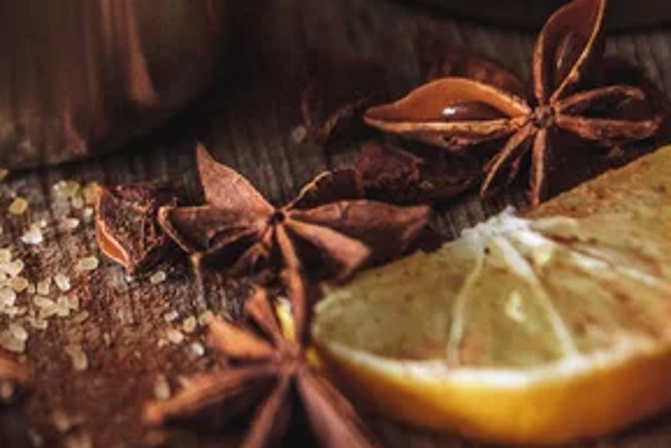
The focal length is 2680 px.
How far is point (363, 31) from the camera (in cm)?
32.8
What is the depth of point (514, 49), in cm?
32.3
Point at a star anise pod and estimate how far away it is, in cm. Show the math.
Pixel: (530, 112)
Opposite edges: (372, 126), (639, 89)
Size in the image = sqrt((639 - 372)^2 + (126 - 89)^2) = 270 px
Actual size ≈ 3.1 cm
Depth = focal length * actual size / size in the image = 2680 * 3.1 / 270 = 30.8 cm
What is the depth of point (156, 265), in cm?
29.5
